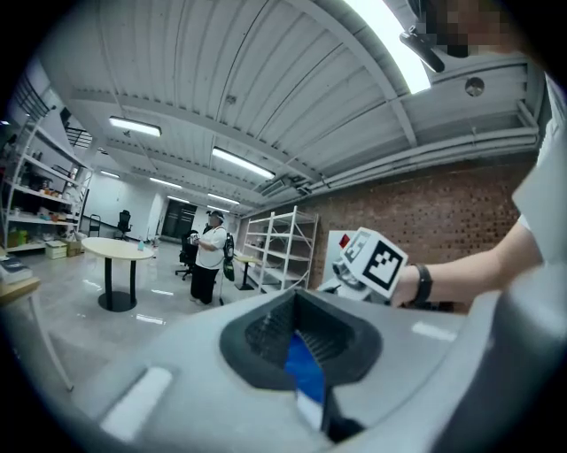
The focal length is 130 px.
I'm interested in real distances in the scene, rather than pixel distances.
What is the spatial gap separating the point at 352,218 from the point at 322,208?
785mm

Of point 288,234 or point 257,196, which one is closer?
point 288,234

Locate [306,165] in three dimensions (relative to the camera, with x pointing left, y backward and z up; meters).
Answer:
(-0.351, -2.589, 1.196)

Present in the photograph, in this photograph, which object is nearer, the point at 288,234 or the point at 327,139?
the point at 327,139

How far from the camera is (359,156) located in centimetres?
197.6

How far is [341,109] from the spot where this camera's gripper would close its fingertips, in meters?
1.916

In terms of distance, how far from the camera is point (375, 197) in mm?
1881

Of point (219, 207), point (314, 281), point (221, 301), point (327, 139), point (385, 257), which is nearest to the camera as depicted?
point (385, 257)

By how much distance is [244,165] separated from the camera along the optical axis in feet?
7.140

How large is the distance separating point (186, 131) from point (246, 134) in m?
1.210

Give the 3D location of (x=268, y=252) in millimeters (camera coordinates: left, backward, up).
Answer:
(462, -2890, -634)

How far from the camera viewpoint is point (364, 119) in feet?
4.180

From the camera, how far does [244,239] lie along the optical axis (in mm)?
5267

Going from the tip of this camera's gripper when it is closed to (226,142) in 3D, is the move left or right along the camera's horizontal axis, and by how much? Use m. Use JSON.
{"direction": "left", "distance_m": 1.185}

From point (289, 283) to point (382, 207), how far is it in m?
2.371

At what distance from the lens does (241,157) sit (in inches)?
80.77

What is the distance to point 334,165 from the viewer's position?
238.8 centimetres

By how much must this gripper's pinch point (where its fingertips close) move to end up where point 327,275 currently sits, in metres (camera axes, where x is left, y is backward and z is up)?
(-0.465, -1.476, -0.599)

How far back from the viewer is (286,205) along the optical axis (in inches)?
157.29

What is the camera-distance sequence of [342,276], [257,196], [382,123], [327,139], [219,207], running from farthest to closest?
[219,207]
[257,196]
[327,139]
[382,123]
[342,276]

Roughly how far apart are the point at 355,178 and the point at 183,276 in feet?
12.745

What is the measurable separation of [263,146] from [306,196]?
5.340 ft

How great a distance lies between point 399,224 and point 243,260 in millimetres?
3015

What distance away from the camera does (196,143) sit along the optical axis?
7.054 feet

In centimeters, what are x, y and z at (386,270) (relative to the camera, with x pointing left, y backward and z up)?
(-12.5, -14.5, -6.0)

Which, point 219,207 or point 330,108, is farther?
point 219,207

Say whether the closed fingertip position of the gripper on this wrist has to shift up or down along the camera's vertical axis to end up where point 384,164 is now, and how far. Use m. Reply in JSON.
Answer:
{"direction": "up", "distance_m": 0.887}
